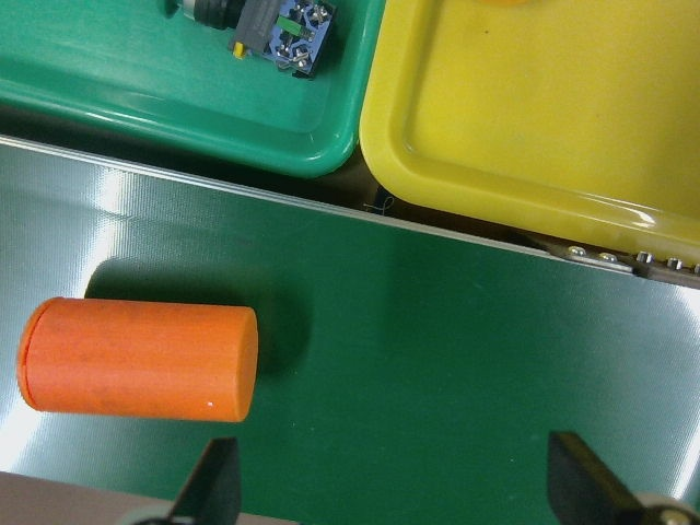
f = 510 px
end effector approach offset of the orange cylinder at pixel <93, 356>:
23 millimeters.
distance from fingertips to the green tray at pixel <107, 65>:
230 millimeters.
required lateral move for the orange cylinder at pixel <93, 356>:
Left.
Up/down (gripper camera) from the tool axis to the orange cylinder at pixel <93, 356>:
Up.
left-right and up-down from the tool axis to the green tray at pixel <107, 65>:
Left by 137 millimeters and up by 146 millimeters.
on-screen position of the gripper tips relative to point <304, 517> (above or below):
Above.
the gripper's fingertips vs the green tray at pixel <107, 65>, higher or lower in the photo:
Lower.
